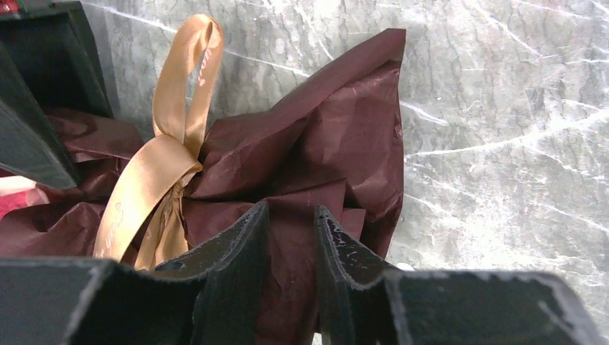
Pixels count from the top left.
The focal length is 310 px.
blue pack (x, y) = blue pack not visible
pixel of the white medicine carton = no white medicine carton visible
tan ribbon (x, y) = (161,162)
